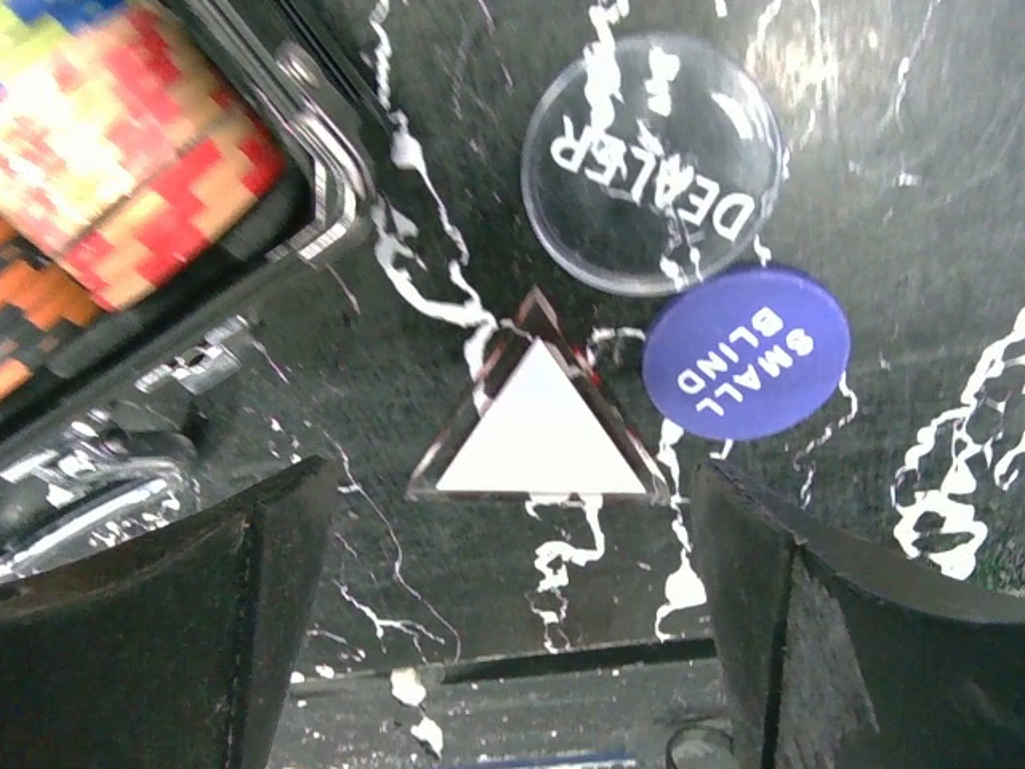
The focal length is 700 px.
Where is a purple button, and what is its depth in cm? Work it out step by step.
Position in the image: (750, 337)
Edges: (656, 401), (839, 309)
Span in the image = sqrt((839 - 656)^2 + (401 - 309)^2) = 205 px
Physical span: about 4.6 cm
Depth = focal length * physical span / span in the image = 700 * 4.6 / 205 = 15.7 cm
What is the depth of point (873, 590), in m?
0.075
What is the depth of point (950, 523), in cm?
19.8
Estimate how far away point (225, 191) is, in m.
0.101
